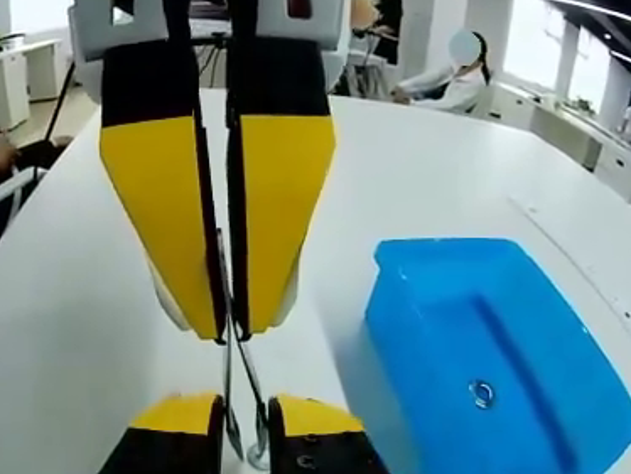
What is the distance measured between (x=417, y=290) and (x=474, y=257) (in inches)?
1.88

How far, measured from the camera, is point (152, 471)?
56 millimetres

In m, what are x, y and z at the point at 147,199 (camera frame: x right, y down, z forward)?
(-0.032, -0.007, 0.063)

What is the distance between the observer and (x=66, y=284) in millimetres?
189

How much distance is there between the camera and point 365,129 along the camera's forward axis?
564mm

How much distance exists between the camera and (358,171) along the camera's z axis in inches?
16.14

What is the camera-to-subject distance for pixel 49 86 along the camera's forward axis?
9.697ft

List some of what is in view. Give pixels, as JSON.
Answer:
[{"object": "tweezers", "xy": [255, 387]}]

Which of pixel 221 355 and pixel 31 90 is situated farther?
pixel 31 90

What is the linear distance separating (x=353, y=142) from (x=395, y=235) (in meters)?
0.231

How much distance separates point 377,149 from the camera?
49.1 cm

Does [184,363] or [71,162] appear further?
[71,162]

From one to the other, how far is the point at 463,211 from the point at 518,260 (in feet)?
0.525

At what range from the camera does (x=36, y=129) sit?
2.323 m

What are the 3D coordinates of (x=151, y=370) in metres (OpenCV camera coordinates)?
(-0.081, 0.069, 0.159)

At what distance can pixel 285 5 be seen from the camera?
76 millimetres

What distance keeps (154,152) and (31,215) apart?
0.905 ft

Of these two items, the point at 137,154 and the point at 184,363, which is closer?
the point at 137,154
